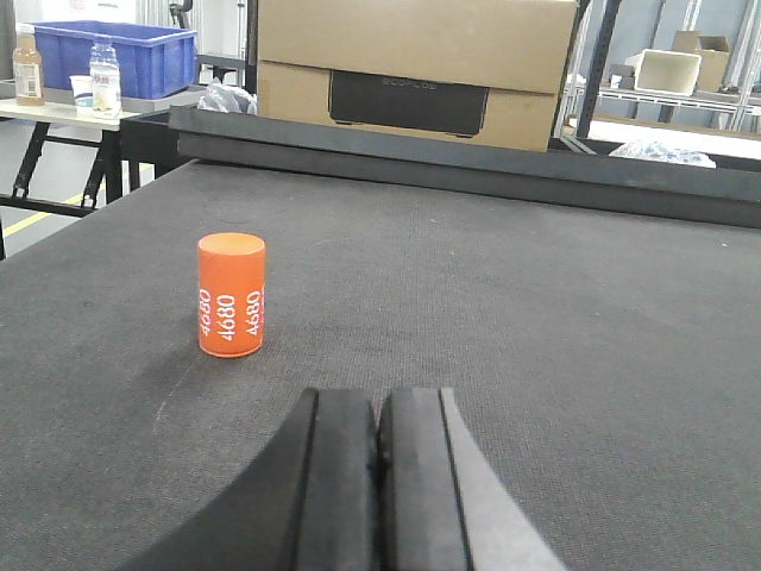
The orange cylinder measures 43 mm across.
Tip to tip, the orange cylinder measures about 86 mm.
